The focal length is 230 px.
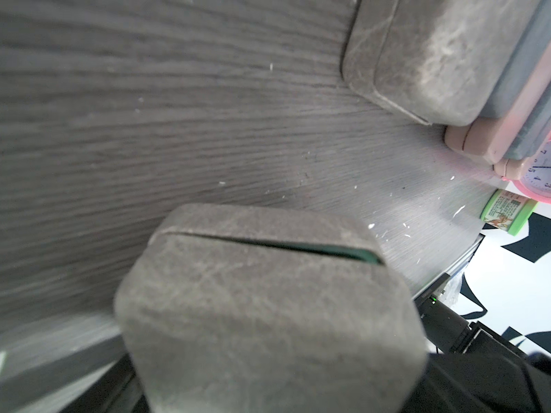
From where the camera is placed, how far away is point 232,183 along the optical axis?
79 millimetres

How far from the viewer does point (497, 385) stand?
92 mm

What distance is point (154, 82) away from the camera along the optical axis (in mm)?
53

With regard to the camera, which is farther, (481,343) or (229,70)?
(481,343)

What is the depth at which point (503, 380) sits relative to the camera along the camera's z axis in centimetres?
9.3

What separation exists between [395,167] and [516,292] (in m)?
0.708

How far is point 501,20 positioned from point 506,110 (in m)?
0.086

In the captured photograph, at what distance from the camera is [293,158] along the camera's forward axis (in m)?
0.090

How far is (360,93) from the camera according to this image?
3.47 inches

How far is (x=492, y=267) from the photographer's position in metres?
0.606

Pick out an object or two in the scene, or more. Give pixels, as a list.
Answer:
- case (270, 307)
- thin slit (305, 249)

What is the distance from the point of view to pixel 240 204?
0.085 meters

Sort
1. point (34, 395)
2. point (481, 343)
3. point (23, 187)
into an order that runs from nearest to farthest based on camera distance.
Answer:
point (23, 187)
point (34, 395)
point (481, 343)

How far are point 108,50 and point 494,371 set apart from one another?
0.523ft

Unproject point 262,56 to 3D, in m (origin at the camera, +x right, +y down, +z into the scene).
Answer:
(-0.004, -0.041, 0.065)

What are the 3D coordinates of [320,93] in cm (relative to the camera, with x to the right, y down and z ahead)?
(1.6, -3.9, 8.4)

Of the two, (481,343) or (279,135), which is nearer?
(279,135)

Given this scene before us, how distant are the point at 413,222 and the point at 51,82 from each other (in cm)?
24.9
